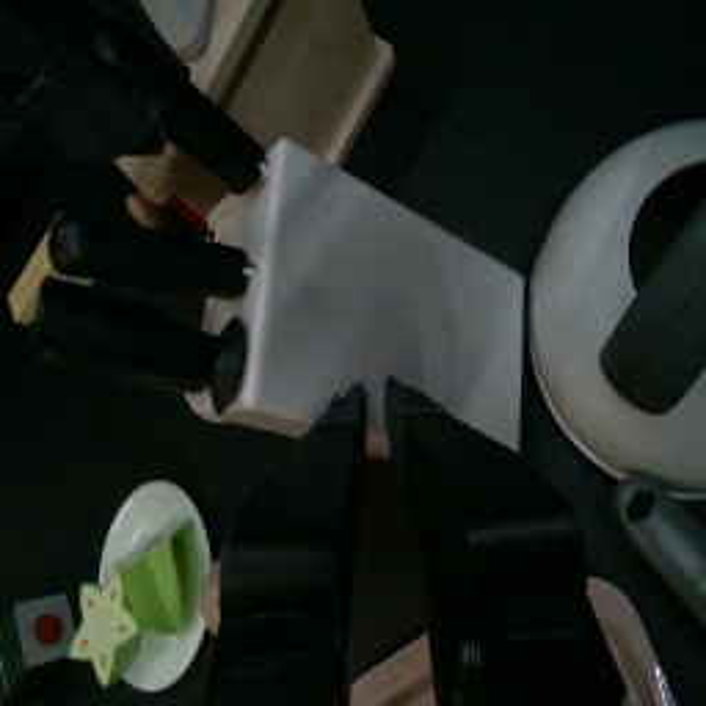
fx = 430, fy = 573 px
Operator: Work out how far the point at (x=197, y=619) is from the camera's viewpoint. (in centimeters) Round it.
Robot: 26 centimeters
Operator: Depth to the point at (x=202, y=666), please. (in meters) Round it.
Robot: 0.26 meters
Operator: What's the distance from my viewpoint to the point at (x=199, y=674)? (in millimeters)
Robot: 262 millimeters
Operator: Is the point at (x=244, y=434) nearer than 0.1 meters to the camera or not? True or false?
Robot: false
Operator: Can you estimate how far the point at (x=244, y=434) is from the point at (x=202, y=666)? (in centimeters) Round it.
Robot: 11 centimeters
